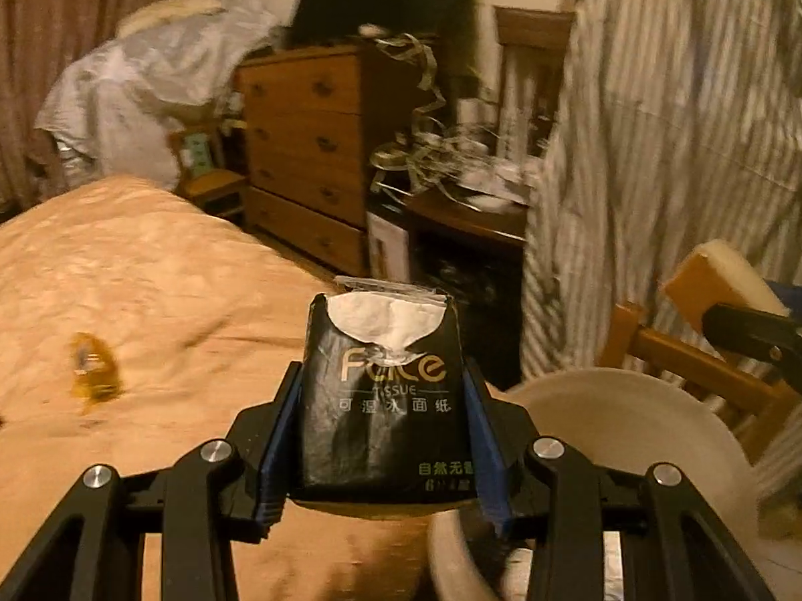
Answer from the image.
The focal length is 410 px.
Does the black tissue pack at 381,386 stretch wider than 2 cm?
yes
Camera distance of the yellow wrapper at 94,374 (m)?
0.324 m.
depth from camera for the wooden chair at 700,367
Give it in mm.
Somewhere near 361 mm.
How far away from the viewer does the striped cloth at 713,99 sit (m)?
About 0.484 m.
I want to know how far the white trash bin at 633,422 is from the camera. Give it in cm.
Estimated at 32.2 cm.
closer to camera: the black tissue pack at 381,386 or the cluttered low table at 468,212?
The black tissue pack is nearer.
